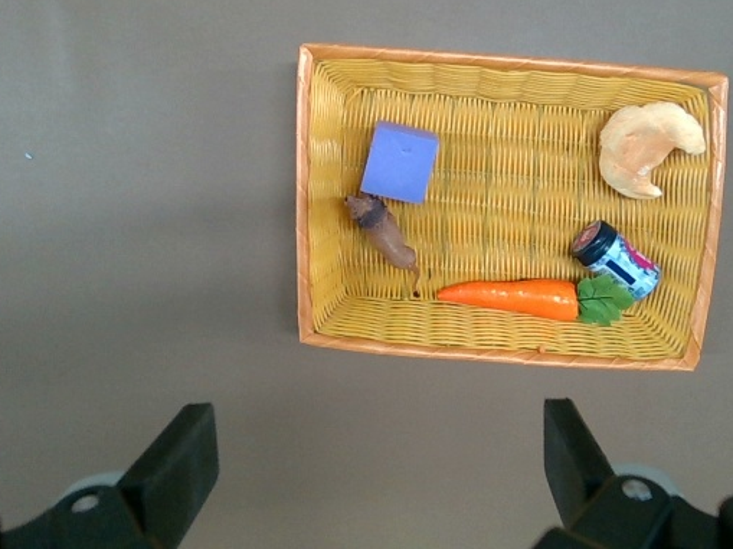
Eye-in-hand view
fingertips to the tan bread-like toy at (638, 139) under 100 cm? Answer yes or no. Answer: yes
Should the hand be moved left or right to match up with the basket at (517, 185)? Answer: right
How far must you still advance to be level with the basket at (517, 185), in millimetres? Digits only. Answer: 414
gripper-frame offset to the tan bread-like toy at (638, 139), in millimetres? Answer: 217 to the right, 80 up, 360 forward
